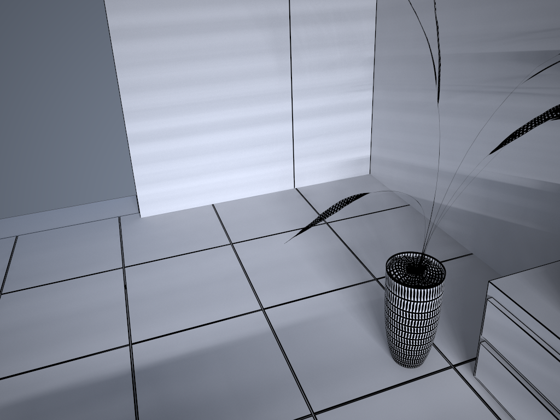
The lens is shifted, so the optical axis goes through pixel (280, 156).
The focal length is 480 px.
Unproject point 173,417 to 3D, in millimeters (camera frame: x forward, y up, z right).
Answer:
(1751, -949, -388)

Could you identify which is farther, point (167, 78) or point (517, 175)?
point (167, 78)

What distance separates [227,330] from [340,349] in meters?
0.51

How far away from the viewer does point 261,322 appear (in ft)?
7.19

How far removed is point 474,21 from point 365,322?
151cm

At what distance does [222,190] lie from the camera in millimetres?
3244

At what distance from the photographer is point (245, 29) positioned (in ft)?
9.55

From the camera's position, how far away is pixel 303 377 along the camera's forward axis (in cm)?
190

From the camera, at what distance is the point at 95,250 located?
2.78 meters

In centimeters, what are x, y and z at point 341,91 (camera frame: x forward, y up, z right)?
(328, 44, 42)

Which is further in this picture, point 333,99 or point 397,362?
point 333,99

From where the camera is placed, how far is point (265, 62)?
119 inches

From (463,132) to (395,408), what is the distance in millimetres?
1414

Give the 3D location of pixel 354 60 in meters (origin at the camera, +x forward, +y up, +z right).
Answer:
(3.23, 0.64, 0.50)

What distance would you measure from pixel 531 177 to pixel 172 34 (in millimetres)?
2018

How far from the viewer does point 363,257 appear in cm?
263

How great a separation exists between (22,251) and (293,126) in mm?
1818

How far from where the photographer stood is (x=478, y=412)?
1725 millimetres

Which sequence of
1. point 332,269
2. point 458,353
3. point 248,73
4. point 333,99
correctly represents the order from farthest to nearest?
point 333,99 → point 248,73 → point 332,269 → point 458,353

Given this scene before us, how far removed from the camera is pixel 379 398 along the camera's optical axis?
1.79 meters

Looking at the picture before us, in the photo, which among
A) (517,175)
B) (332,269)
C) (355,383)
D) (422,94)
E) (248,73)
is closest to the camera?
(355,383)

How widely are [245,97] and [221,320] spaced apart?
142cm

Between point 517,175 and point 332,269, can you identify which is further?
point 332,269
